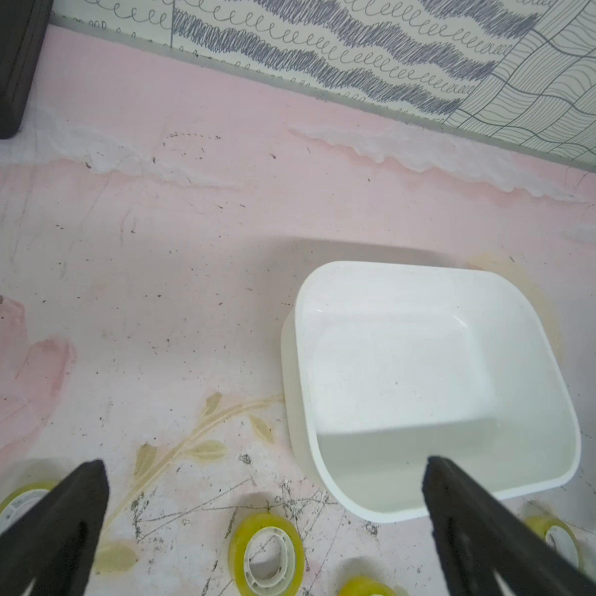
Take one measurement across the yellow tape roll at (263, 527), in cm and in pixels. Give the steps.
True size ~ 5.0 cm
Edge pixels: (229, 555), (304, 555)
Size in the image = 304 - 229 = 75 px
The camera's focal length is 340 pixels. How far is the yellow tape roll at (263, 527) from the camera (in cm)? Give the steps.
Distance = focal length * true size / size in the image = 340 * 5.0 / 75 = 22.7 cm
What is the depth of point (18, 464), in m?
0.211
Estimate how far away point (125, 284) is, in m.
0.272
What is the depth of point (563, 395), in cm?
28.6
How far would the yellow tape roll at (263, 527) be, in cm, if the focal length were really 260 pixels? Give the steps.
Distance = focal length * true size / size in the image = 260 * 5.0 / 75 = 17.3 cm
